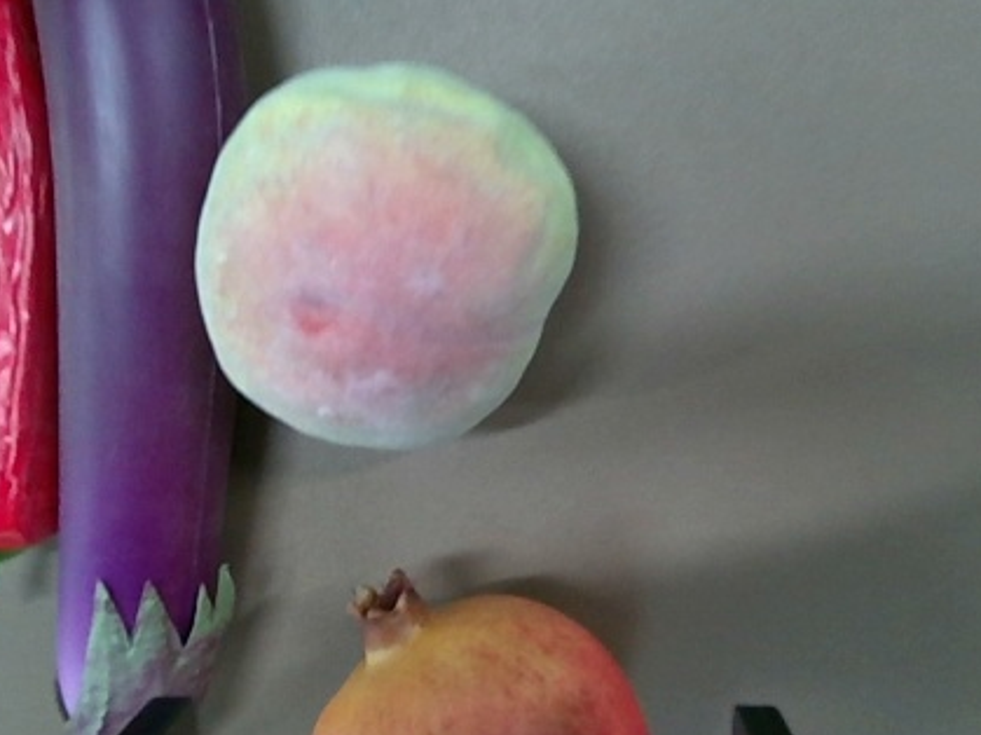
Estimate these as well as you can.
Moving the peach located at 389,225 over to the glossy purple eggplant located at 134,12 requires a horizontal shift in the frame to the left.
Considering only the image's vertical axis, the way the glossy purple eggplant located at 134,12 lies from the peach located at 389,225 is up.
